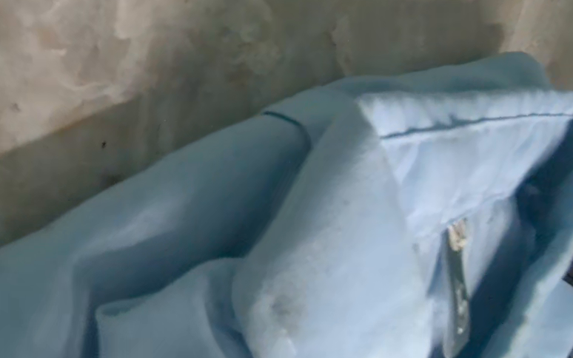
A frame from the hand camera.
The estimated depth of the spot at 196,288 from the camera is 9.3 centimetres.
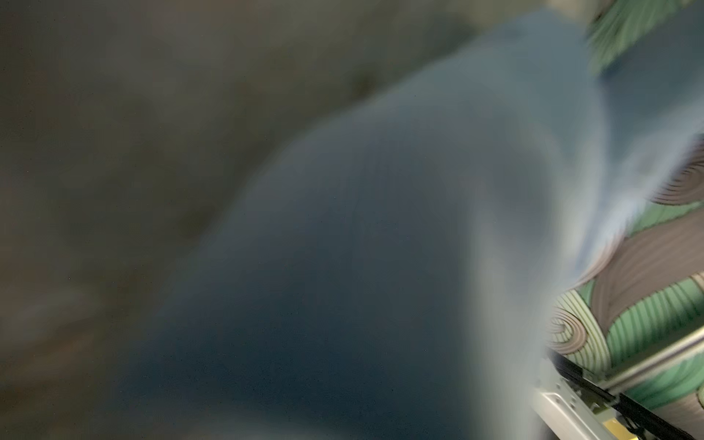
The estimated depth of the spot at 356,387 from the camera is 4.6 centimetres.
